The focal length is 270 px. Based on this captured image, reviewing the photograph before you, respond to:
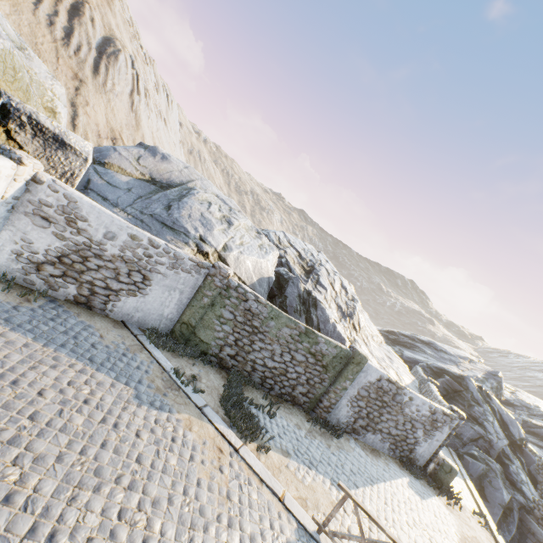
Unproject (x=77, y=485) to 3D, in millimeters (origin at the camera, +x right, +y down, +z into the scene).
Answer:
(-3038, 3357, 4254)

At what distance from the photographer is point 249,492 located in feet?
19.6

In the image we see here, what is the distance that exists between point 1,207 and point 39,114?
2.99 m

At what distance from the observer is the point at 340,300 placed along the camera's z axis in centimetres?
1933

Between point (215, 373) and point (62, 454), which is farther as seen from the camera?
point (215, 373)

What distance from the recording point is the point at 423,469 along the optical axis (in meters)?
12.1

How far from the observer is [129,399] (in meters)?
6.30

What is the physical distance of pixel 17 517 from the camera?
3.57m

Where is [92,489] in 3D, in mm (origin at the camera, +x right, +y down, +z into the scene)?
(-2842, 3477, 4320)

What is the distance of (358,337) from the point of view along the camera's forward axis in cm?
1834

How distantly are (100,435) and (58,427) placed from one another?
73 centimetres

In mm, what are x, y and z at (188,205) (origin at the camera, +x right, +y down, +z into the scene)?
(-3437, -2732, 11281)

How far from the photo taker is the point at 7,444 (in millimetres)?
4191

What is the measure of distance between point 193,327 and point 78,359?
11.7ft

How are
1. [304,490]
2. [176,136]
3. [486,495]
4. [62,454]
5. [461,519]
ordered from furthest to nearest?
[176,136] > [486,495] > [461,519] > [304,490] > [62,454]

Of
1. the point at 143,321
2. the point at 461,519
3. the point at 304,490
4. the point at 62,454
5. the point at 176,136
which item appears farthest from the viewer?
the point at 176,136

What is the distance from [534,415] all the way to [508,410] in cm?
310

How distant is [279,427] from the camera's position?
8859 mm

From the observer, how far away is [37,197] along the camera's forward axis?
7.09 meters

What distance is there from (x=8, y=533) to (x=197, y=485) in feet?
9.50

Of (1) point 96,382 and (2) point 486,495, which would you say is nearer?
(1) point 96,382

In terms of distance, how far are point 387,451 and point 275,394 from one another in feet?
19.3

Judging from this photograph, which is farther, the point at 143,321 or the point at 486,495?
the point at 486,495
